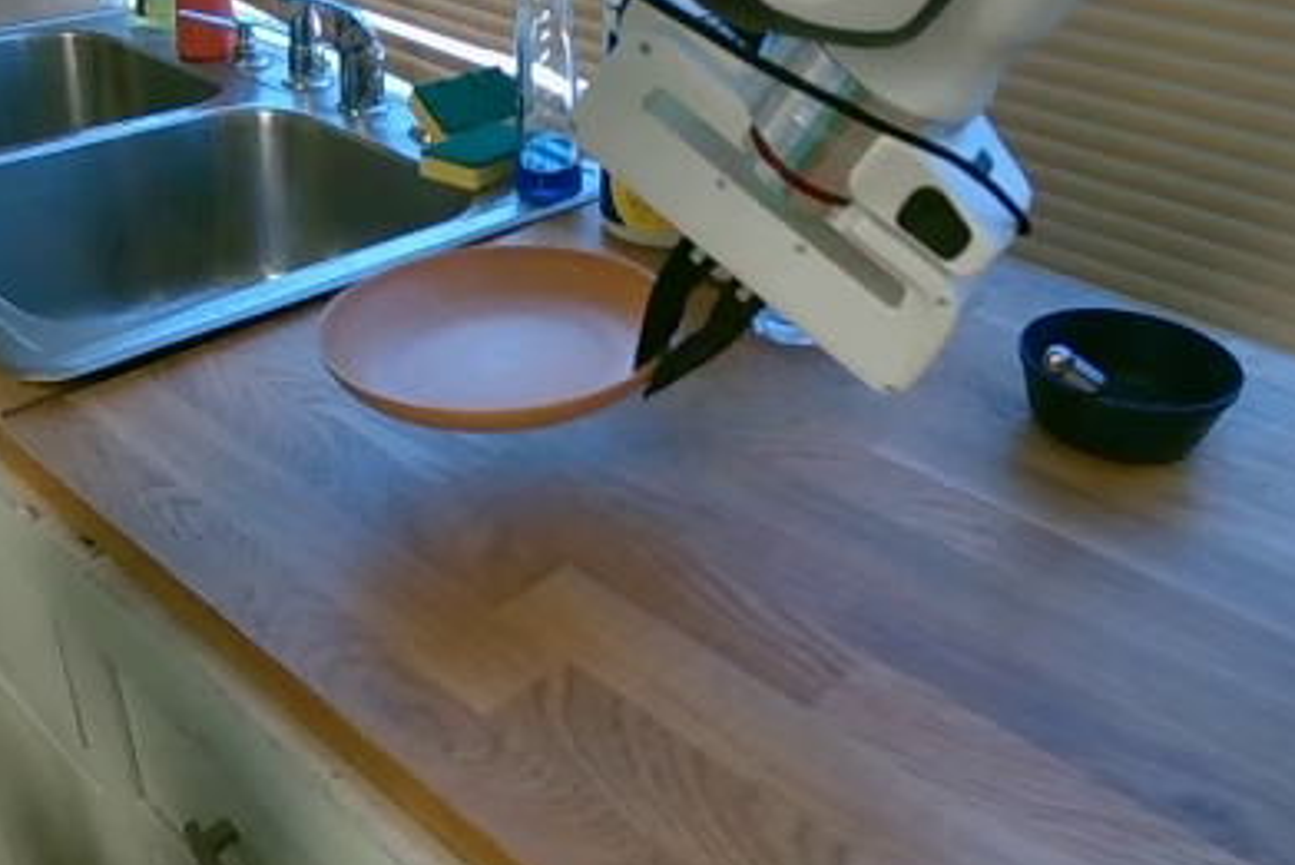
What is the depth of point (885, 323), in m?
0.56
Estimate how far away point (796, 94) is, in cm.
50.6
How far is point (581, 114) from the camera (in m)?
0.59
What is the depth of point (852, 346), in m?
0.58
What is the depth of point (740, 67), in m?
0.55
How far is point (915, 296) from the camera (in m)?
0.55
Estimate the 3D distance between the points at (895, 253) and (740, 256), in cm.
7.6
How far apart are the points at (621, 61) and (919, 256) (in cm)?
15.3
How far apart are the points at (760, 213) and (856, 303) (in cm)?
5.7
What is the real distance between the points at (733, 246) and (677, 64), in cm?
8.3
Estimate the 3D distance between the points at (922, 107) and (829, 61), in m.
0.04
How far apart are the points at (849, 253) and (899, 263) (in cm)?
2.3
